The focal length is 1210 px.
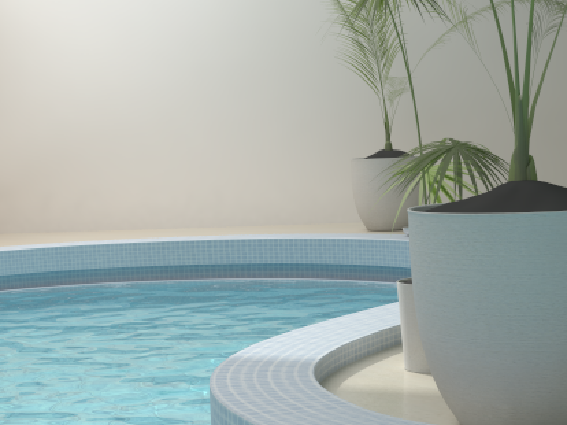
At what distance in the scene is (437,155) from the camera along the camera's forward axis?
418 centimetres

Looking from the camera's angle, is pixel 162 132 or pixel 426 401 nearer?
pixel 426 401

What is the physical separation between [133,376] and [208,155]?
6507 millimetres

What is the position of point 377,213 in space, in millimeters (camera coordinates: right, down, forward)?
(815, 9, 10852)

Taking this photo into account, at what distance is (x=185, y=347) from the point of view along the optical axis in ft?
22.0

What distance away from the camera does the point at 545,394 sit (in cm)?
340

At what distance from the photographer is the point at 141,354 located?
653 cm

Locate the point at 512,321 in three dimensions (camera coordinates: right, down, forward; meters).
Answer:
(0.61, 0.29, 3.35)

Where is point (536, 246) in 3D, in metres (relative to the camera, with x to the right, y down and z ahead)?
(0.66, 0.09, 3.31)

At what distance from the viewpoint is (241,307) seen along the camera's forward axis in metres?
8.22

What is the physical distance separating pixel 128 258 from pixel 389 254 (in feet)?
7.17

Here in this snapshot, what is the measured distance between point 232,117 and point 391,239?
350cm

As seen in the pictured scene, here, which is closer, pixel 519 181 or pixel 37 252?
pixel 519 181

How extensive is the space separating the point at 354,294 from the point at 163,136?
4.24m

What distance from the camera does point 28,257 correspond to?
32.0 feet

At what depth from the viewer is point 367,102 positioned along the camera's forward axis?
1197cm

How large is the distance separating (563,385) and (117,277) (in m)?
6.96

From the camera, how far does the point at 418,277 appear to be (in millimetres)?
3566

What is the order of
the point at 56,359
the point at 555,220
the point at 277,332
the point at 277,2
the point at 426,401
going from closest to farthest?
the point at 555,220 < the point at 426,401 < the point at 56,359 < the point at 277,332 < the point at 277,2

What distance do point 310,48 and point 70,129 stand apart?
2.61 m

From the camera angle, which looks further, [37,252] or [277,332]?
[37,252]

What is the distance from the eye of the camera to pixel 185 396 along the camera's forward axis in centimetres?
540

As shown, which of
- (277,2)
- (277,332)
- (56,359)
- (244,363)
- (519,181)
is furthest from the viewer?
(277,2)
